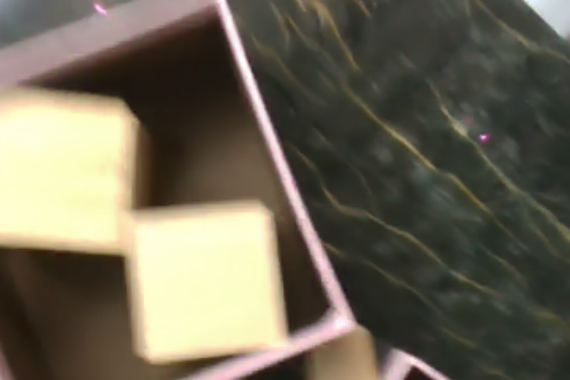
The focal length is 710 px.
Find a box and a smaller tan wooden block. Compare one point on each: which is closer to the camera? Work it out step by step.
Box: at (154, 54), depth ≈ 33.5 cm
Smaller tan wooden block: at (205, 262), depth ≈ 30.2 cm
Comparison: 30.2 < 33.5
Closer to the camera: smaller tan wooden block
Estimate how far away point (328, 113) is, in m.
0.37
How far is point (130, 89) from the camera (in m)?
0.36
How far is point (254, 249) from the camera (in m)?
0.30
